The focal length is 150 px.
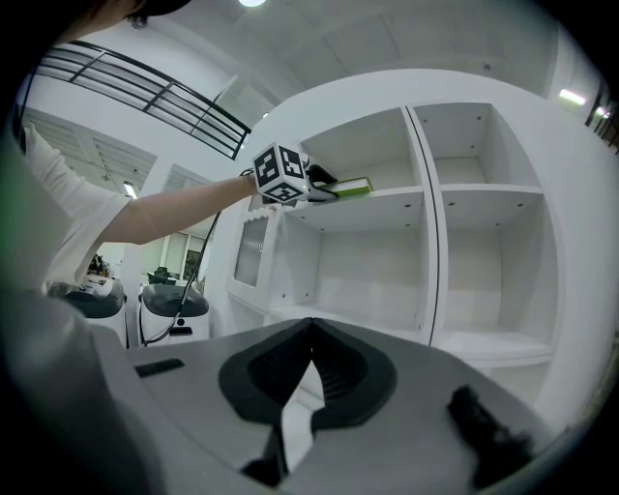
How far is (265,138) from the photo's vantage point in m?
1.566

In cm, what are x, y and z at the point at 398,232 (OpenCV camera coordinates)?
(30.6, -4.9, 46.0)

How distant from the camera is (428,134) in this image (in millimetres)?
338

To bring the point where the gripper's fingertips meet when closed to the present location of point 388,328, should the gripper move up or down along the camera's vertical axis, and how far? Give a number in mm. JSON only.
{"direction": "down", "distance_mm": 176}

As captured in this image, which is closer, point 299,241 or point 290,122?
point 299,241

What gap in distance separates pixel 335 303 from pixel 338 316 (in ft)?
0.329

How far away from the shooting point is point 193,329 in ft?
2.695

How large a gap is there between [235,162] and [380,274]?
252.2 centimetres

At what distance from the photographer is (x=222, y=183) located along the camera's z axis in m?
0.259

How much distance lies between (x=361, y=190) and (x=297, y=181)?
0.545 feet

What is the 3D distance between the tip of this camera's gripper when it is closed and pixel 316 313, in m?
0.380

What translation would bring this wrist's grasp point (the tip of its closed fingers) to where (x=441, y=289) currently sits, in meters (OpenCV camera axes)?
(0.225, 0.018, 0.084)

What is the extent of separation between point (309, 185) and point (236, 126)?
295.9 centimetres

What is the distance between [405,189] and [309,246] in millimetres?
390

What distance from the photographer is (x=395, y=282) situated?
43.7cm

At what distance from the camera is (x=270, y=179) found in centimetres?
21.0

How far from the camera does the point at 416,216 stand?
0.339 metres

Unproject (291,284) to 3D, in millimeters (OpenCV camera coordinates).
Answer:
(-66, 132, 494)

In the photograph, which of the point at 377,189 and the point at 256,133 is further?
the point at 256,133

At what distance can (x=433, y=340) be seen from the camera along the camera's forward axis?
6.93 inches

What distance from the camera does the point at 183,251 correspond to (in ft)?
16.428

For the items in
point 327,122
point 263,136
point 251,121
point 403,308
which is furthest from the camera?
point 251,121

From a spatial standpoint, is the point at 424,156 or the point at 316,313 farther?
the point at 316,313

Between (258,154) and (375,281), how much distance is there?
49.4 centimetres

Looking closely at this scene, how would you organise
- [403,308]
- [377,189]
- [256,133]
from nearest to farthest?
[403,308] < [377,189] < [256,133]

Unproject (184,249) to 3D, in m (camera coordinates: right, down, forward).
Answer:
(-5.333, 0.137, 5.044)

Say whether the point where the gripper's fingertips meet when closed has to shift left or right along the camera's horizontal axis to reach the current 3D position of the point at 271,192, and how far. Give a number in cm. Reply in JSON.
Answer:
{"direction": "left", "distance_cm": 6.0}
